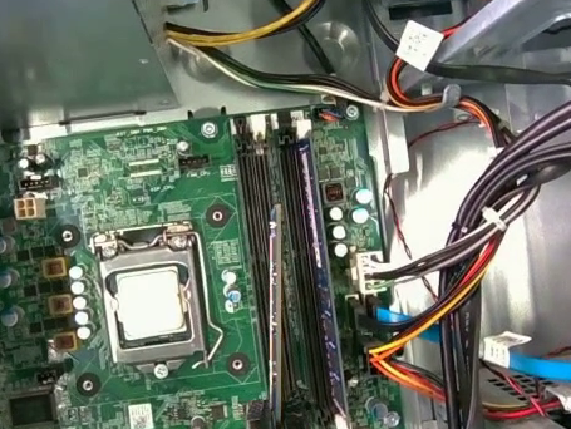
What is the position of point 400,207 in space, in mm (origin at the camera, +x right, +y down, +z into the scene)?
(62, -4, 273)

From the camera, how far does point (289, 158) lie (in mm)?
243

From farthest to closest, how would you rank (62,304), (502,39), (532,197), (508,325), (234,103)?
1. (508,325)
2. (234,103)
3. (62,304)
4. (532,197)
5. (502,39)

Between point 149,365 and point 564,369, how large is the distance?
7.44 inches

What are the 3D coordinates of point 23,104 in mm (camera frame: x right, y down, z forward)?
(-114, -48, 208)

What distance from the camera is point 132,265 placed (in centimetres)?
23.7

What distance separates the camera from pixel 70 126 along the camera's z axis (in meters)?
0.25

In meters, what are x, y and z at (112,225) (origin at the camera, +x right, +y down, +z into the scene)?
(-0.086, 0.005, 0.242)

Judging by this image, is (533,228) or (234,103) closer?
(234,103)

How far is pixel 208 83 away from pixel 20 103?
0.09 metres

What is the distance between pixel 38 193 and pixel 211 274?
0.10 metres

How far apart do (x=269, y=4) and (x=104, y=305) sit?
17.7cm

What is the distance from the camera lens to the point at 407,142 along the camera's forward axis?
0.27m

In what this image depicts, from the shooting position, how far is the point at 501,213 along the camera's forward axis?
8.06 inches

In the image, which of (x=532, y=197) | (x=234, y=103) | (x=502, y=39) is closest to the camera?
(x=502, y=39)

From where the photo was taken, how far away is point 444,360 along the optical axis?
21.0 cm

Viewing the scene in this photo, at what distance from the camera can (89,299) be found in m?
0.24

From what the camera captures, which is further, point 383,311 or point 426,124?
point 426,124

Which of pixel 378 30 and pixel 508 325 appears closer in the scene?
pixel 378 30

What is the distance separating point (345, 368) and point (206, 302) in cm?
7.8

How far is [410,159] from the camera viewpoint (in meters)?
0.28

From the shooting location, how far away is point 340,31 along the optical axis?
26.8 centimetres
